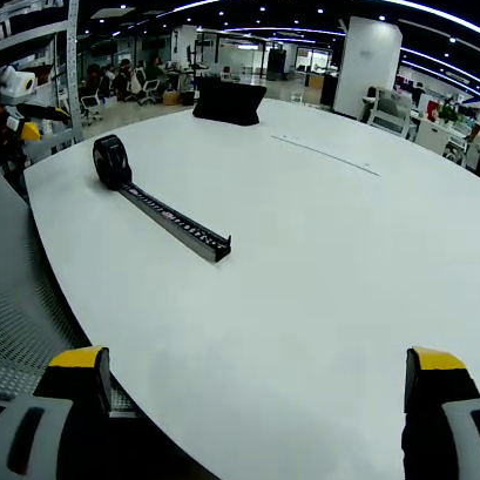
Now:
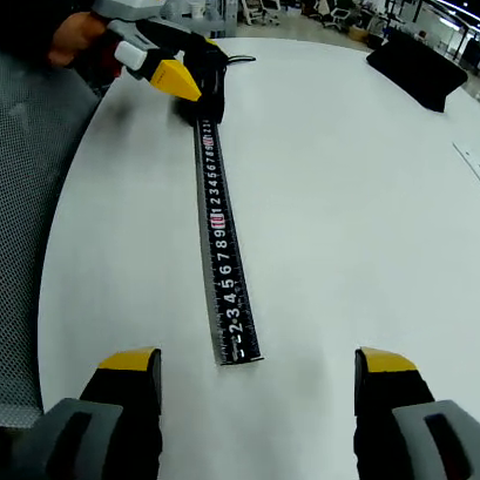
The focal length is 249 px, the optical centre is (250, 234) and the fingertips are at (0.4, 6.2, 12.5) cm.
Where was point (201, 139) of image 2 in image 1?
[130, 193]
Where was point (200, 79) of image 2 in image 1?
[112, 158]
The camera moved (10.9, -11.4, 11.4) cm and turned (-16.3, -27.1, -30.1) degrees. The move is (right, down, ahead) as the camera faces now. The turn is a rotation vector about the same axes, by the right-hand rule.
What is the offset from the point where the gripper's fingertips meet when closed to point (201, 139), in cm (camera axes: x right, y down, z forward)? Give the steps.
In image 1: (130, 193)
Lens distortion: too large to triangulate
Estimated depth ≈ 23.3 cm
Right of the camera ≈ -4.9 cm
Down from the camera ≈ -9.6 cm
From the fingertips = (right, down, depth) - fingertips = (-4.9, -9.6, 23.3) - (0.4, 6.2, 12.5) = (-5.3, -15.8, 10.8) cm
Between the fingers? no
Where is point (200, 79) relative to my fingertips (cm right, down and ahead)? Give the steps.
In image 1: (112, 158)
Lens distortion: too large to triangulate
Estimated depth ≈ 22.2 cm
Right of the camera ≈ -5.3 cm
Down from the camera ≈ -16.4 cm
From the fingertips = (right, down, depth) - fingertips = (-5.3, -16.4, 22.2) - (0.4, 6.2, 12.5) = (-5.7, -22.6, 9.7) cm
Between the fingers? no
